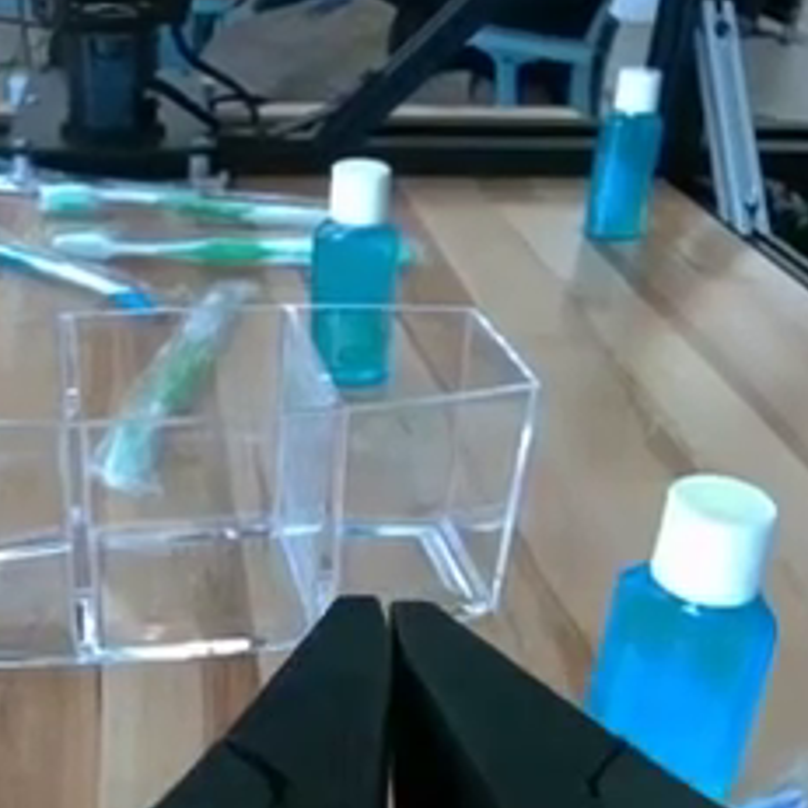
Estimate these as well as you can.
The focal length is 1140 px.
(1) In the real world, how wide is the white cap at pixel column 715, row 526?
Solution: The estimated width of the white cap at pixel column 715, row 526 is 0.023 m.
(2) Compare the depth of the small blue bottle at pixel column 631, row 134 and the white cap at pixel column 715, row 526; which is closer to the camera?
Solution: Between the small blue bottle at pixel column 631, row 134 and the white cap at pixel column 715, row 526, the lens is nearest to the white cap.
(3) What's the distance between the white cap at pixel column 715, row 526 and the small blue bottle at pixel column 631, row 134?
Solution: The vector from the white cap at pixel column 715, row 526 to the small blue bottle at pixel column 631, row 134 has a length of 0.535 m.
